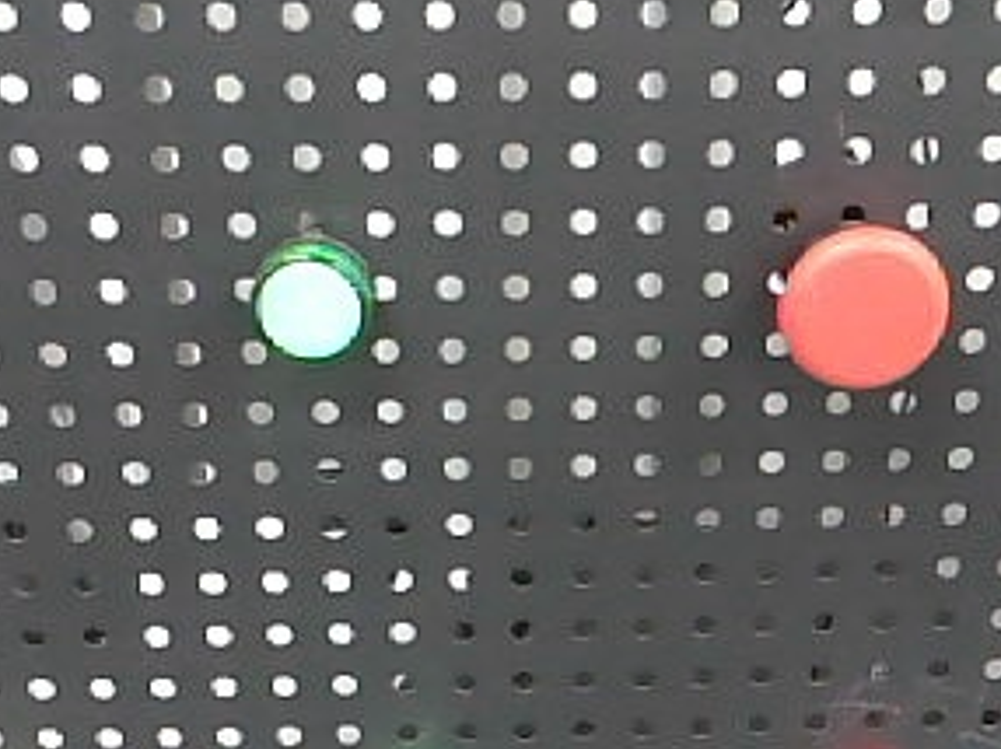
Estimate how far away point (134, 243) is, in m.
0.399
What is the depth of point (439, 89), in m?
0.387
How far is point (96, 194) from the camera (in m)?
0.394
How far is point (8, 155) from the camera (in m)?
0.391
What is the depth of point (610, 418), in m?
0.425
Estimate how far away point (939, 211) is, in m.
0.403
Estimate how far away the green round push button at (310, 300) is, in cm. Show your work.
Edge pixels: (266, 343), (353, 257)
True size ≈ 2.8 cm
Apparent size = √((353 − 266)² + (343 − 257)²) = 122 px
Focal length ≈ 1720 px
Distance = focal length × true size / apparent size = 1720 × 2.8 / 122 = 39.5 cm
